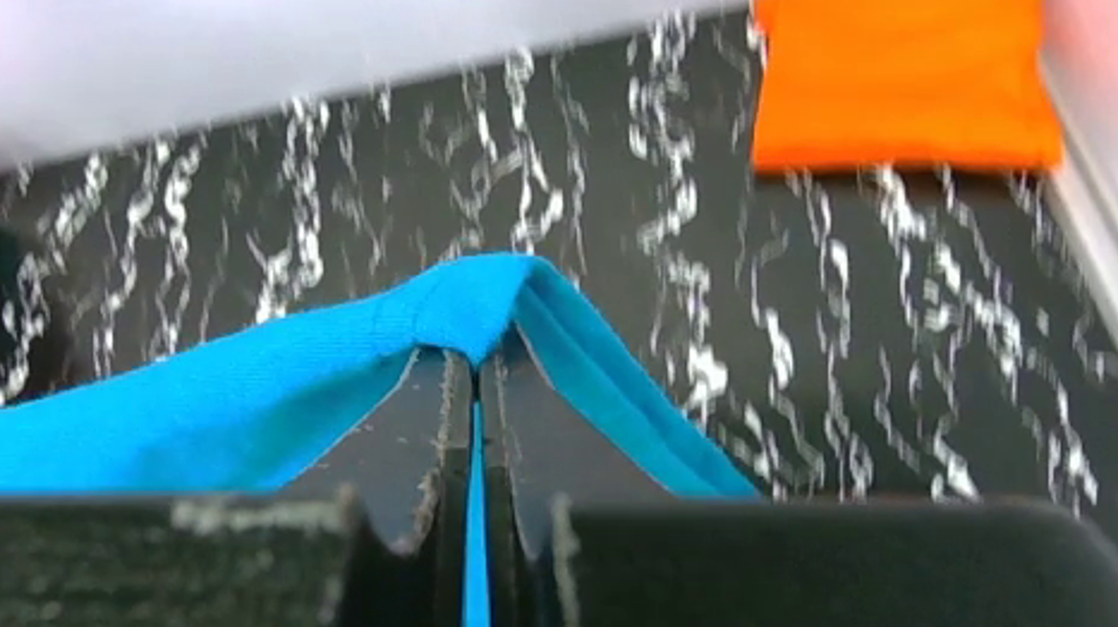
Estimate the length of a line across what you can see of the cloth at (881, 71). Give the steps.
Real span ≈ 19.7 cm
Edge pixels: (766, 72), (1036, 70)
Apparent span = √((1036 − 766)² + (72 − 70)²) = 270 px
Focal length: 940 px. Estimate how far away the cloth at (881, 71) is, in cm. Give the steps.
Depth = focal length × real span ÷ apparent span = 940 × 19.7 ÷ 270 = 68.6 cm
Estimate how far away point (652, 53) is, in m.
0.845
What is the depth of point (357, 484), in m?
0.081
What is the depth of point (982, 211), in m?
0.673
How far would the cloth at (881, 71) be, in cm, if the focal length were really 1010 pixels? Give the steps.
Depth = focal length × real span ÷ apparent span = 1010 × 19.7 ÷ 270 = 73.7 cm
